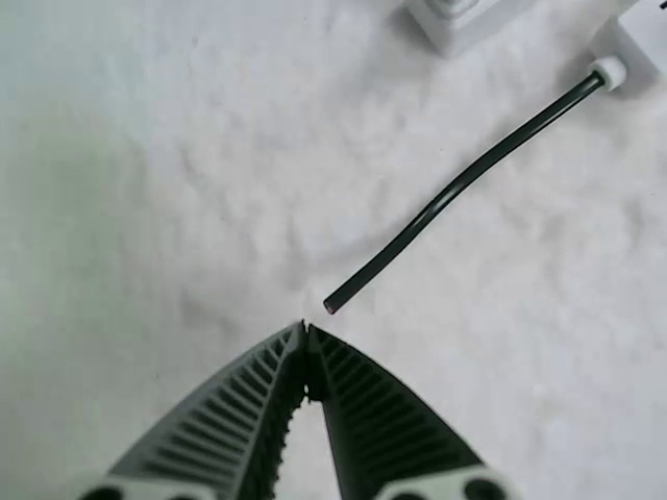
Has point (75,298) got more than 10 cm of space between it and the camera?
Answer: yep
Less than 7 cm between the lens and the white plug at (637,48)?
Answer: nope
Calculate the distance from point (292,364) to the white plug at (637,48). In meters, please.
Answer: 0.138 m
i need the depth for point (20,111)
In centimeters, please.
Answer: 17.1 cm
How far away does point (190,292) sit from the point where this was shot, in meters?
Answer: 0.161 m
